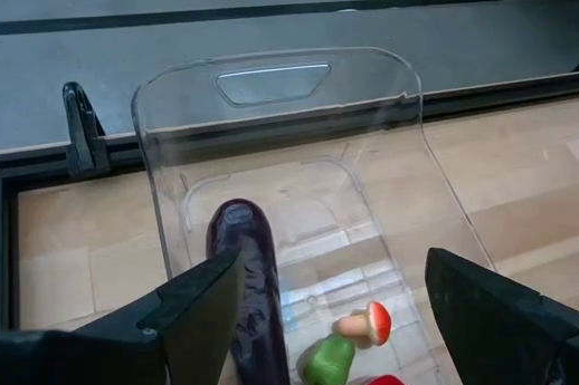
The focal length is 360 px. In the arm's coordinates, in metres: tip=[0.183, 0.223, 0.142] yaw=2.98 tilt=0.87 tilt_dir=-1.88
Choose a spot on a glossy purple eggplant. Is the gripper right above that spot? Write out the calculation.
Glossy purple eggplant: at (239, 229)
Going straight down, the gripper lands at: (280, 337)
Error right in the picture ≈ -0.031 m
Error up in the picture ≈ 0.063 m
Picture right, in the arm's axes = (cos(yaw), sin(yaw)) = (cos(2.98), sin(2.98)) = (-0.987, 0.161)
Picture up, in the arm's axes = (-sin(yaw), cos(yaw)) = (-0.161, -0.987)
Move = error right × picture right + error up × picture up = -0.031 × (-0.987, 0.161) + 0.063 × (-0.161, -0.987) = (0.020, -0.067) m
Goal = tip + move = (0.183, 0.223) + (0.020, -0.067) = (0.203, 0.156) m
Distance to move = √(0.020² + (-0.067)²) = 0.070 m
Lined up (within 0.02 m)? 0.070 ≥ 0.02, so no
